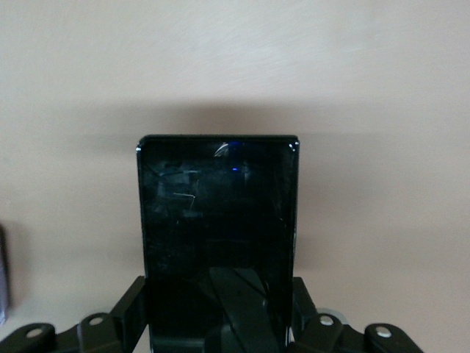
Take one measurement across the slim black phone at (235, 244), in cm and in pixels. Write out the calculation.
True size ≈ 6.8 cm
Opposite edges: (143, 244), (294, 244)
Apparent size = 294 - 143 = 151 px
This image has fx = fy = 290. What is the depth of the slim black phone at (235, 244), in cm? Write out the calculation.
Distance = focal length * true size / apparent size = 290 * 6.8 / 151 = 13.1 cm
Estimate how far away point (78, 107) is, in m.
0.17
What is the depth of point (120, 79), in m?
0.16
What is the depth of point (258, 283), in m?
0.13
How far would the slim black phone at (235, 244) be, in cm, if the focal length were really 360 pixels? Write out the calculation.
Distance = focal length * true size / apparent size = 360 * 6.8 / 151 = 16.2 cm
